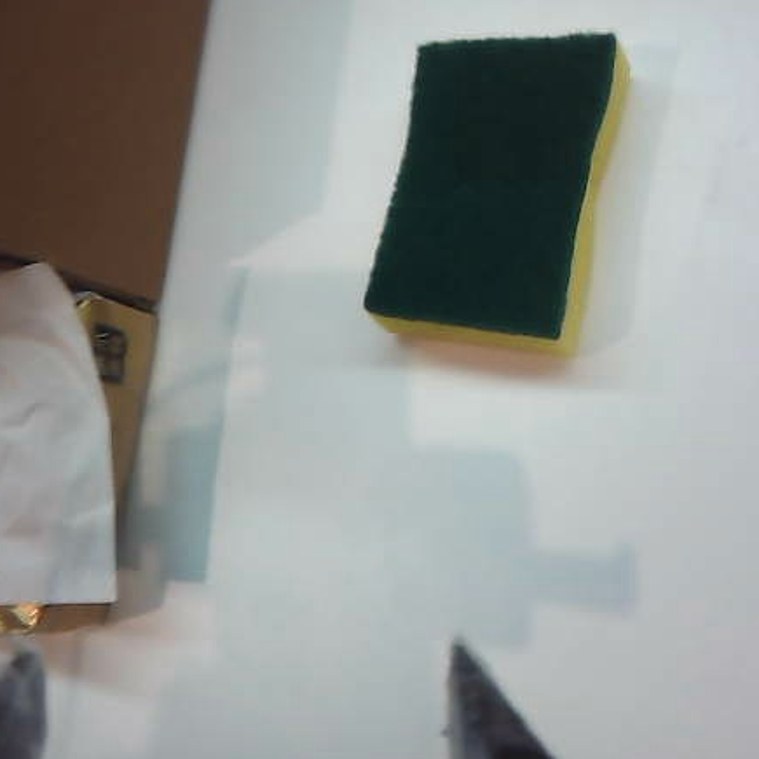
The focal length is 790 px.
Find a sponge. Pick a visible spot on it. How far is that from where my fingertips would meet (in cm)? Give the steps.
Where the fingertips would meet: pixel (250, 653), depth: about 9.6 cm
Sponge: pixel (499, 191), depth: about 26.6 cm
Ahead = object depth - fingertip depth = 26.6 - 9.6 = 17.0 cm
Right of the fingertips: about 6.8 cm
Down from the fingertips: about -8.9 cm
Total distance = sqrt(ahead^2 + right^2 + down^2) = sqrt(17.0^2 + 6.8^2 + (-8.9)^2) = 20.4 cm
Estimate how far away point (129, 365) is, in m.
0.342
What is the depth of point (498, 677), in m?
0.262
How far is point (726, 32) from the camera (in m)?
0.270
